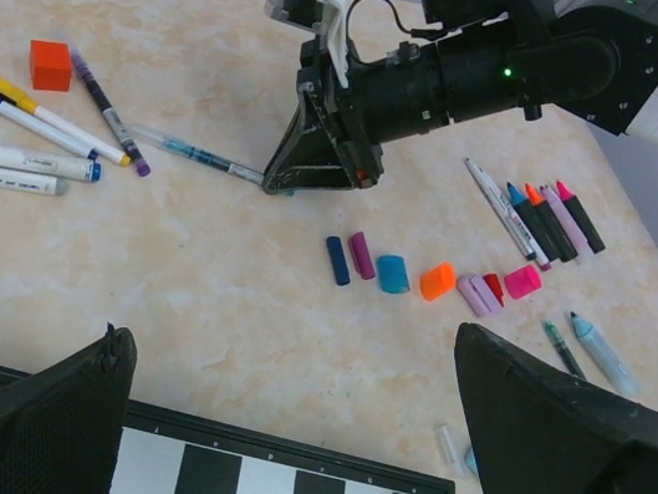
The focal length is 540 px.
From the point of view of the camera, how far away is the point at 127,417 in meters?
0.289

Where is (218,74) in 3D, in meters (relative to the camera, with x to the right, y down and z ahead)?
(-0.101, -0.157, 0.490)

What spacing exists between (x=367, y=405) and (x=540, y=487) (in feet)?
1.061

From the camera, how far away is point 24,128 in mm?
373

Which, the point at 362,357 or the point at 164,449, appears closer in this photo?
the point at 164,449

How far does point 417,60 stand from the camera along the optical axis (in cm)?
35.9

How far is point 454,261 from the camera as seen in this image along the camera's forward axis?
53.3 centimetres

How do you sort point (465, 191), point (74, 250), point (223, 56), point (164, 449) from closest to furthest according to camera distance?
point (164, 449), point (74, 250), point (223, 56), point (465, 191)

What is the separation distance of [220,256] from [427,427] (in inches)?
8.41

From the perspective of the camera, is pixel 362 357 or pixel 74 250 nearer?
pixel 74 250

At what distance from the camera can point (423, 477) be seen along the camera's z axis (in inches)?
14.36

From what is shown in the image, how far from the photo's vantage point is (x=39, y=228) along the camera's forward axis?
34.7cm

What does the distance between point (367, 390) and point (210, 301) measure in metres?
0.140

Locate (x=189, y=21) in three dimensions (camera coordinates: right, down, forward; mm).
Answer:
(-130, -210, 501)

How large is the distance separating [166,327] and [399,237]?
24.2 centimetres

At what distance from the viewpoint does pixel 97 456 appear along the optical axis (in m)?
0.114

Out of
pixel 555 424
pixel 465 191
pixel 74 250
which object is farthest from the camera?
pixel 465 191

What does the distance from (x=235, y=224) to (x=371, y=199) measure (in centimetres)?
14.6

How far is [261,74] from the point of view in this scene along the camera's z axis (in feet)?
1.697

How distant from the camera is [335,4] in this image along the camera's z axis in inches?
12.53

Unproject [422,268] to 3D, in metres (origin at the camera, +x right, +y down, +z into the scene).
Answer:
(0.086, 0.020, 0.507)

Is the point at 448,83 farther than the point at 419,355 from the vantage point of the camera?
No

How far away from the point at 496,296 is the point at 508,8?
0.280 metres
